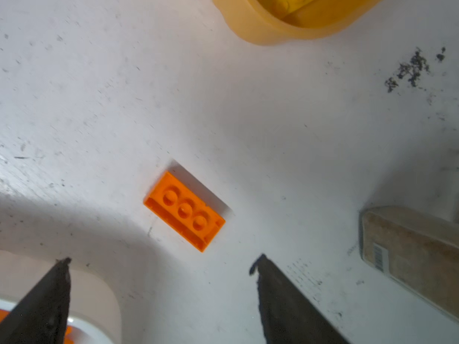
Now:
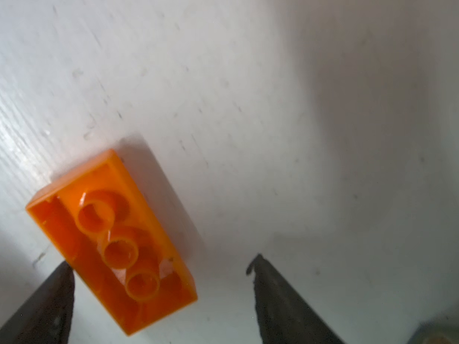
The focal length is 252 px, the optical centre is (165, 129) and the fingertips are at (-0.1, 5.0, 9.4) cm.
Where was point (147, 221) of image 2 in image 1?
[190, 193]
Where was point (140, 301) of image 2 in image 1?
[200, 233]
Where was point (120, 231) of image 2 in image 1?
[181, 202]
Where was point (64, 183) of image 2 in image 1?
[153, 189]
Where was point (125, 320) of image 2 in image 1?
[197, 244]
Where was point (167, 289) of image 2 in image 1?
[210, 224]
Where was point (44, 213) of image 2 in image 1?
[149, 203]
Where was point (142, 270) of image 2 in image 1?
[196, 218]
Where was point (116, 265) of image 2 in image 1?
[184, 218]
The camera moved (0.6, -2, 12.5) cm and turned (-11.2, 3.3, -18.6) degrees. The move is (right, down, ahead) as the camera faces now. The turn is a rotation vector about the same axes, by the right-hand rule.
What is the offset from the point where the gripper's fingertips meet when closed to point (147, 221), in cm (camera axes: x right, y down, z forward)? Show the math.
Match in image 1: (190, 193)
Lens distortion: small
With the camera's turn undone = (190, 193) rotated by (11.2, -3.3, 18.6) degrees = (162, 145)
Disparity in y = 145 - 221 = -76 px
Pixels from centre = 145 - 129 = 16 px
Depth = (focal length · move down - pixels from centre · move ahead) / disparity = (252 · (-2) - 16 · 12.5) / (-76) = (-504 - 200) / (-76) = -704 / (-76) = 9.3 cm
Right of the camera ≈ -0.7 cm
Down from the camera ≈ 3.2 cm
Offset = (right, down, depth) - fingertips = (-0.7, 3.2, 9.3) - (-0.1, 5.0, 9.4) = (-0.6, -1.8, -0.1) cm
Would closing now pinch that exact spot? maybe
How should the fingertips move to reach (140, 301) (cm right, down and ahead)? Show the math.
Match in image 1: (200, 233)
Lens distortion: small
With the camera's turn undone = (200, 233) rotated by (11.2, -3.3, 18.6) degrees = (159, 183)
Disparity in y = 183 - 301 = -118 px
Pixels from centre = 183 - 129 = 54 px
Depth = (focal length · move down - pixels from centre · move ahead) / disparity = (252 · (-2) - 54 · 12.5) / (-118) = (-504 - 675) / (-118) = -1179 / (-118) = 10.0 cm
Right of the camera ≈ -1.0 cm
Down from the camera ≈ 6.5 cm
Offset = (right, down, depth) - fingertips = (-1.0, 6.5, 10.0) - (-0.1, 5.0, 9.4) = (-0.9, 1.5, 0.6) cm
Would closing now pinch that exact spot? maybe
